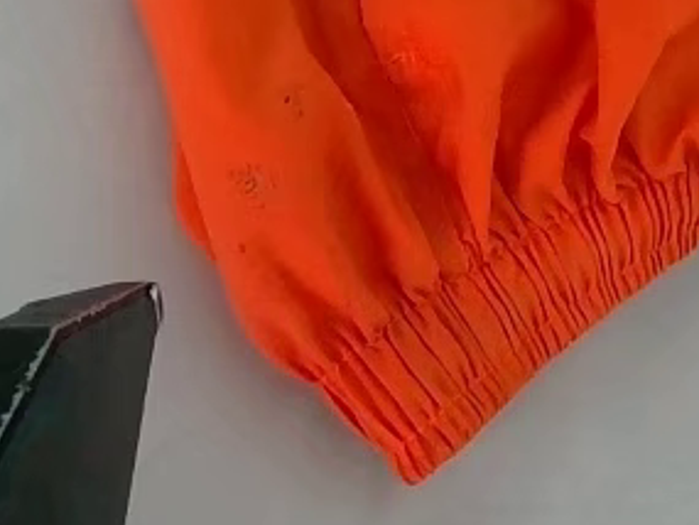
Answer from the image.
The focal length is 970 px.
How distant is the spot at pixel column 611, row 114 from the spot at pixel column 582, row 168 (m)?
Answer:
Roughly 0.011m
Which one is more distant from the lens: the spot at pixel column 204, row 38 or the spot at pixel column 518, row 87?
Answer:
The spot at pixel column 518, row 87
Distance between the spot at pixel column 518, row 87 and the spot at pixel column 28, row 165 please
Answer in m.
Answer:
Roughly 0.084m
distance from camera to the spot at pixel column 582, row 168 (m)?
Answer:
Roughly 0.171m
Range to the spot at pixel column 680, row 172 (m)?
Answer:
Roughly 0.181m
